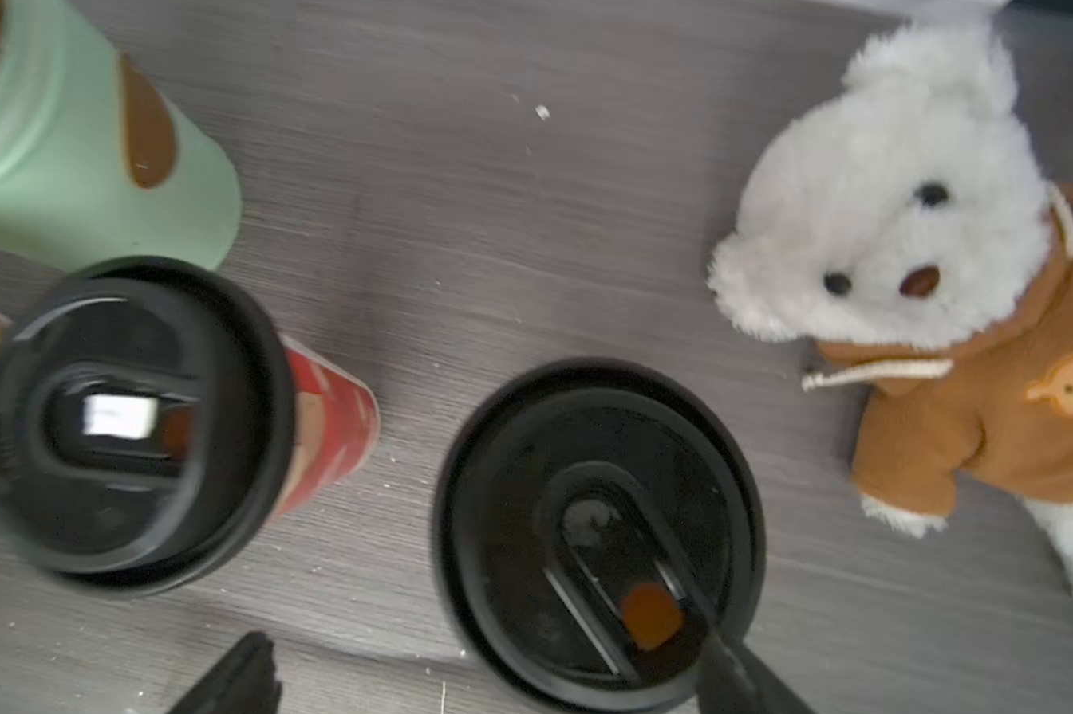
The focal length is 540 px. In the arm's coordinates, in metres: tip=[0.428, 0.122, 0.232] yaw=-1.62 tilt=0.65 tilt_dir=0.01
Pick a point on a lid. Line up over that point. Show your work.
Lid: pixel (597, 501)
Where the gripper would land: (507, 604)
Error right in the picture ≈ 0.022 m
Error up in the picture ≈ 0.022 m
Picture right, in the arm's axes = (cos(yaw), sin(yaw)) = (cos(-1.62), sin(-1.62)) = (-0.049, -0.999)
Picture up, in the arm's axes = (-sin(yaw), cos(yaw)) = (0.999, -0.049)
Move = error right · picture right + error up · picture up = 0.022 · (-0.049, -0.999) + 0.022 · (0.999, -0.049) = (0.021, -0.023) m
New position = tip + move = (0.428, 0.122) + (0.021, -0.023) = (0.449, 0.099) m
Length of the move = √(0.021² + (-0.023)²) = 0.031 m
Lined up before moving (within 0.02 m)? 0.031 ≥ 0.02, so no
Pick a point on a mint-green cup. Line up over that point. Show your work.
Mint-green cup: pixel (55, 176)
Where the gripper would land: (507, 604)
Error right in the picture ≈ -0.182 m
Error up in the picture ≈ 0.134 m
Picture right, in the arm's axes = (cos(yaw), sin(yaw)) = (cos(-1.62), sin(-1.62)) = (-0.049, -0.999)
Picture up, in the arm's axes = (-sin(yaw), cos(yaw)) = (0.999, -0.049)
Move = error right · picture right + error up · picture up = -0.182 · (-0.049, -0.999) + 0.134 · (0.999, -0.049) = (0.143, 0.175) m
New position = tip + move = (0.428, 0.122) + (0.143, 0.175) = (0.571, 0.297) m
Length of the move = √(0.143² + 0.175²) = 0.226 m
Lined up before moving (within 0.02 m)? 0.226 ≥ 0.02, so no
